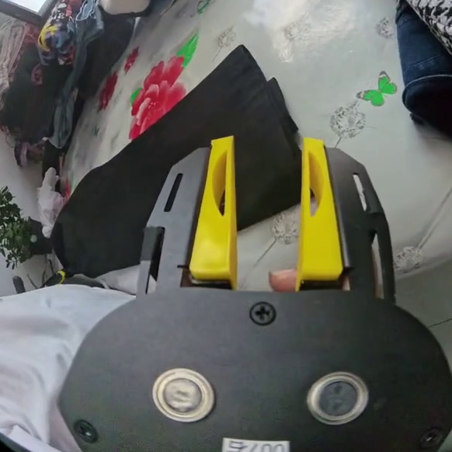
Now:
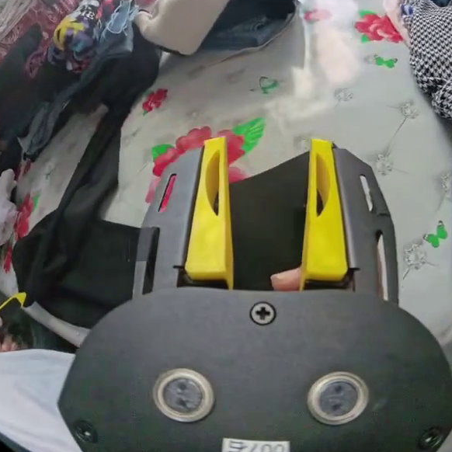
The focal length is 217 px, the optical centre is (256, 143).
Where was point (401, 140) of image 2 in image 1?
[322, 0]
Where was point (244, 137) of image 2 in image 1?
[184, 56]
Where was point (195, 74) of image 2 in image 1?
[155, 25]
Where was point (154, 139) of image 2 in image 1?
[132, 88]
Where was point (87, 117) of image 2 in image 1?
[94, 97]
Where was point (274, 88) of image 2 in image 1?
[207, 5]
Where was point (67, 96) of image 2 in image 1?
[71, 86]
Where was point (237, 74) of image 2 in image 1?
[182, 9]
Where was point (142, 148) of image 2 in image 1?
[125, 100]
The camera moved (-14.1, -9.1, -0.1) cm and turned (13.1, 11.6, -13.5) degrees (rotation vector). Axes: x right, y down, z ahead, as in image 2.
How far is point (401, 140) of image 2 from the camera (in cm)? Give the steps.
In image 1: (322, 0)
Lens distortion: too large to triangulate
Depth ≈ 26.2 cm
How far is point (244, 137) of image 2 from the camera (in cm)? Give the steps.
In image 1: (184, 56)
Lens distortion: too large to triangulate
Depth ≈ 33.8 cm
